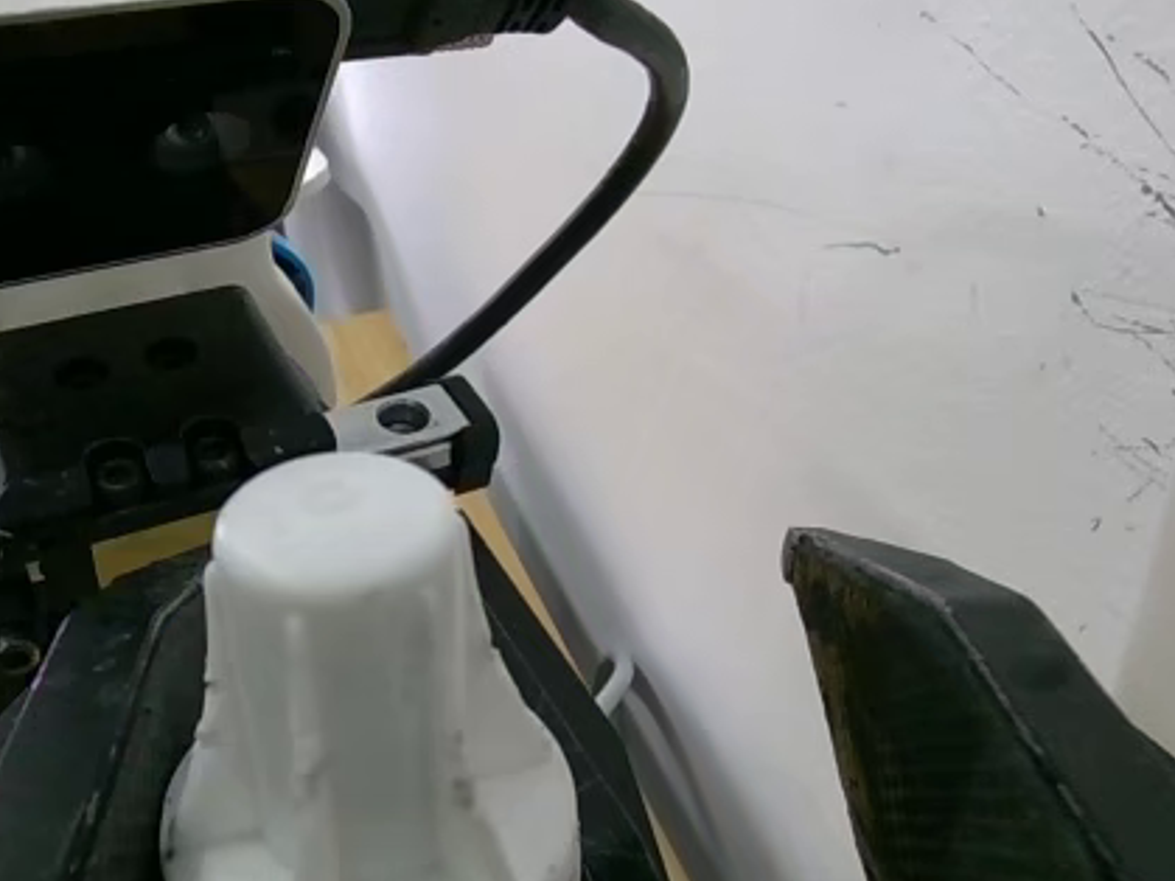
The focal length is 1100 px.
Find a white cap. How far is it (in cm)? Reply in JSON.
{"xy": [368, 840], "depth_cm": 6.4}
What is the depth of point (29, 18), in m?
0.079
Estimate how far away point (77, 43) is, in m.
0.083
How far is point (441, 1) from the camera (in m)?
0.110
